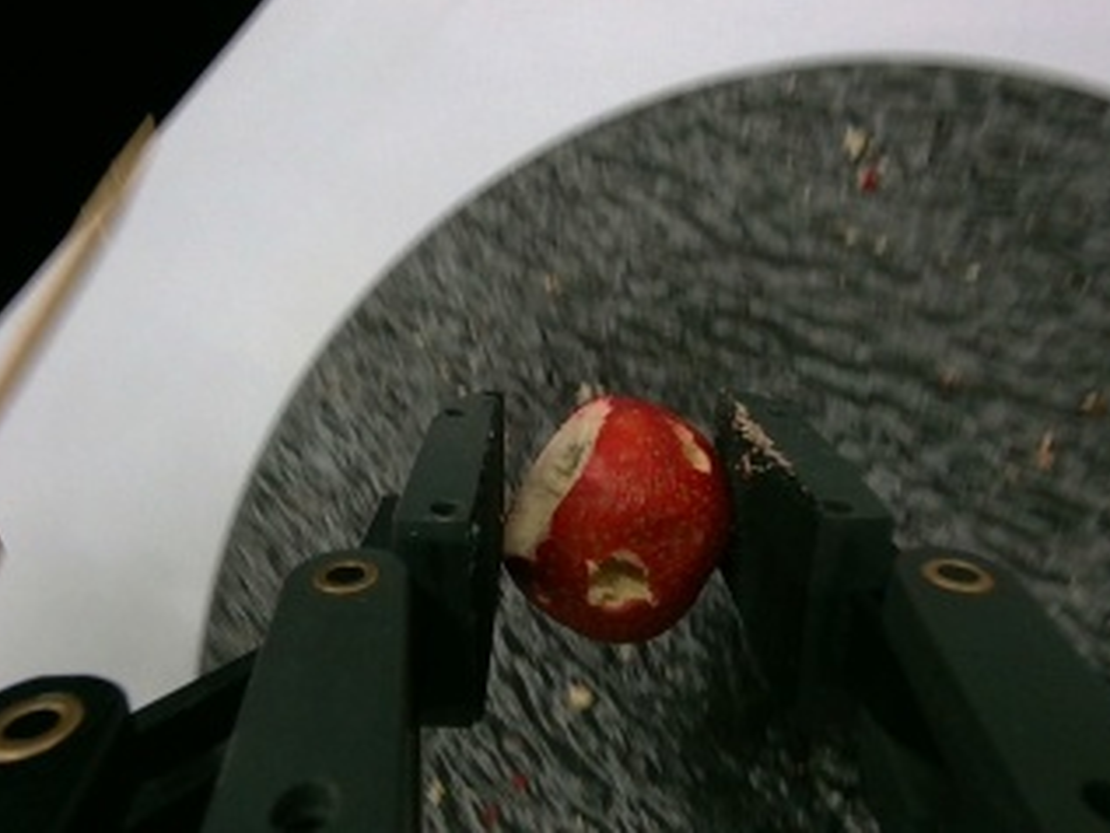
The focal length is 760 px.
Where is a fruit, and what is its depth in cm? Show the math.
Pixel: (618, 512)
Edge pixels: (560, 622), (682, 418)
Apparent span = √((682 - 560)² + (622 - 418)²) = 238 px
Actual span ≈ 3.1 cm
Depth = focal length · actual span / apparent span = 760 · 3.1 / 238 = 9.9 cm
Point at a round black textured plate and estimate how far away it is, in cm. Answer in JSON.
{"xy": [940, 250], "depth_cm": 13.7}
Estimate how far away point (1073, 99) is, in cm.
12.9
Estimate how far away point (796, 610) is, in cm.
7.8
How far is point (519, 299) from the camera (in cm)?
18.7
